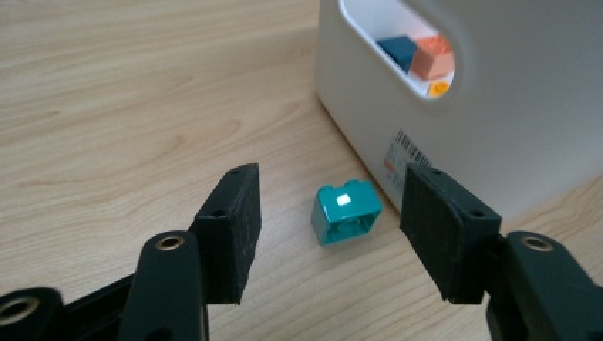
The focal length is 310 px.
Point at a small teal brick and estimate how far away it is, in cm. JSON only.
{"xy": [346, 213], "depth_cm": 16.0}
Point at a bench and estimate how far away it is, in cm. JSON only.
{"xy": [128, 107], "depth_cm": 23.1}
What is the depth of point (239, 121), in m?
0.232
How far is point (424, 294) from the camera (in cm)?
17.0
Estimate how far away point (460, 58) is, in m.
0.107
